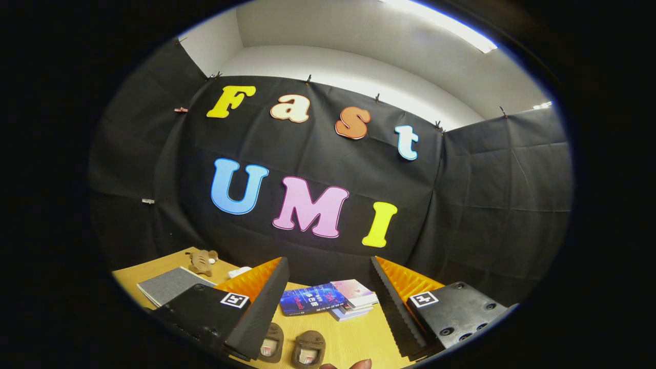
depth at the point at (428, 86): 73.5 inches.
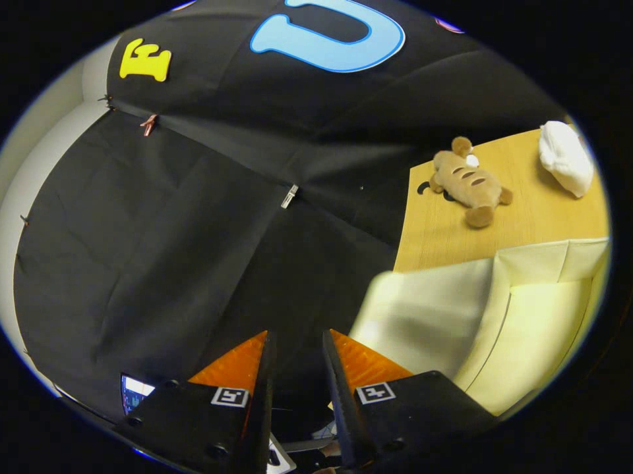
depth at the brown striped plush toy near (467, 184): 13.8 inches.
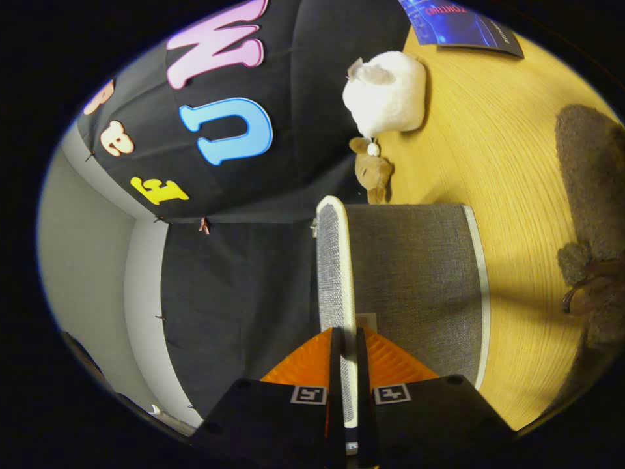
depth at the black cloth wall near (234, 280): 44.1 inches.
